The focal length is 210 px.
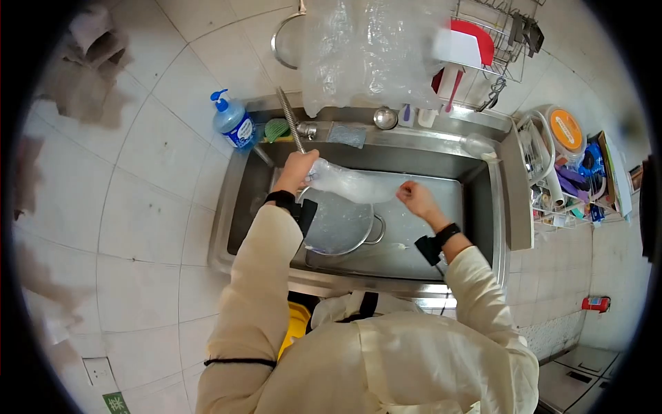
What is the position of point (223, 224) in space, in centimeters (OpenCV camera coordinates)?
(-37.7, 5.2, 64.3)

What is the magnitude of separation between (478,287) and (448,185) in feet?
1.733

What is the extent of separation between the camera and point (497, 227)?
51.6 cm

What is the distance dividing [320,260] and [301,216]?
38.9cm

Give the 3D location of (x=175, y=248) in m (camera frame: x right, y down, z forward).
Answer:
(-0.473, 0.117, 0.493)

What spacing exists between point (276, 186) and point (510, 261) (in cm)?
69.5

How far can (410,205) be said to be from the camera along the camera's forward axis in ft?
1.509

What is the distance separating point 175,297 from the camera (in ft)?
1.513

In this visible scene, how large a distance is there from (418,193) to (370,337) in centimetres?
33.8

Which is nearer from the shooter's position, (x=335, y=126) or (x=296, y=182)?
(x=296, y=182)

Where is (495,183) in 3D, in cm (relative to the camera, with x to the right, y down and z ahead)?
(52.7, -8.2, 54.5)

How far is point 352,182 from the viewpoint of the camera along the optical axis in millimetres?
519

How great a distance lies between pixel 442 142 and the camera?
61.0 centimetres

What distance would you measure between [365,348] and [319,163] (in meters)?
0.381

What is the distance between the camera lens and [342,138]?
25.50 inches

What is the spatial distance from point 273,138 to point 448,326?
68.6 centimetres

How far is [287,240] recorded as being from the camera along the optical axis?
1.053 ft

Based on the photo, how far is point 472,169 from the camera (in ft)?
2.055

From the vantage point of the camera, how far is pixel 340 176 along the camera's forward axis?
507 millimetres
